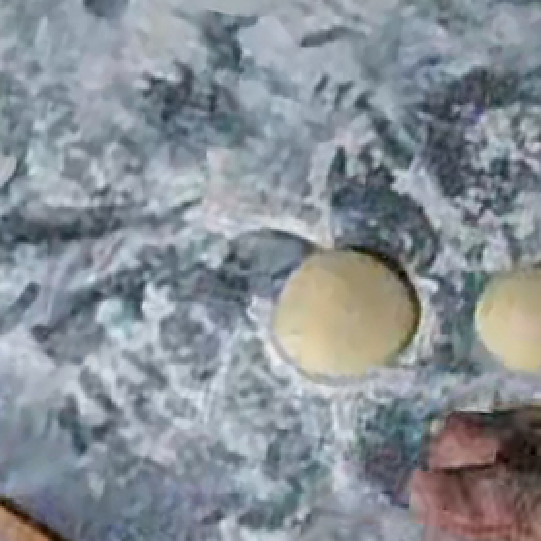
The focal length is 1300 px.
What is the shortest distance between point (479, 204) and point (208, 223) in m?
0.131

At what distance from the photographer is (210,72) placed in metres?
0.675

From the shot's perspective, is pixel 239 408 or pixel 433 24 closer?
pixel 239 408

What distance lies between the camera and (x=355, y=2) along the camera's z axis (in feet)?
2.259

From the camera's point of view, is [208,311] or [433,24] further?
[433,24]

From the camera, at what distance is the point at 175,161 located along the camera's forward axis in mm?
646

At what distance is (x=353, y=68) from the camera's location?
0.671 metres

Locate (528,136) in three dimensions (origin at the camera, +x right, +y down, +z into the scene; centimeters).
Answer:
(12.8, -6.7, 64.1)

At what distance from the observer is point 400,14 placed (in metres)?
0.686

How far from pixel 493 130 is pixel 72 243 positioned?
213 millimetres

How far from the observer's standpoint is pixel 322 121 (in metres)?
0.656

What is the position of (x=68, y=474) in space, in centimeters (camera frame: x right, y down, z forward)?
(-8.7, 8.8, 57.2)

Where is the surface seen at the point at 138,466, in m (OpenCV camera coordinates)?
(-0.057, 0.086, 0.574)

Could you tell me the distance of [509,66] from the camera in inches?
26.07

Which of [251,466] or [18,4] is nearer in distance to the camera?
[251,466]

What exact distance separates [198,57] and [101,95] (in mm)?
53

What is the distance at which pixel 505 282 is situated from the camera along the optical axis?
1.981 ft

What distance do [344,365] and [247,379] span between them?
4.4 cm

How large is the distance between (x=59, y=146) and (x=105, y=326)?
105mm

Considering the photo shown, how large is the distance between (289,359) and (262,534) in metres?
0.080

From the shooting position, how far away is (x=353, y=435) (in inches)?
22.59
